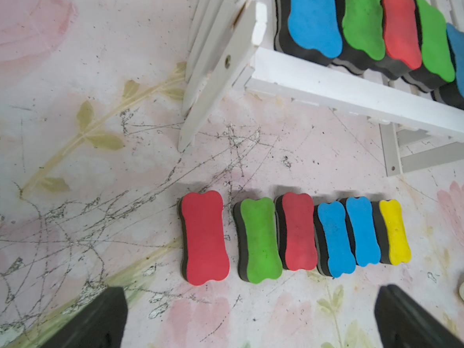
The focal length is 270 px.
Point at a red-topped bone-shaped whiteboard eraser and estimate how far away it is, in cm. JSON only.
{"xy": [205, 254], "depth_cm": 22.5}
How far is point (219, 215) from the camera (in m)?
0.239
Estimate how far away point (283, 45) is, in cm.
15.4
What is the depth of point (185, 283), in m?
0.232
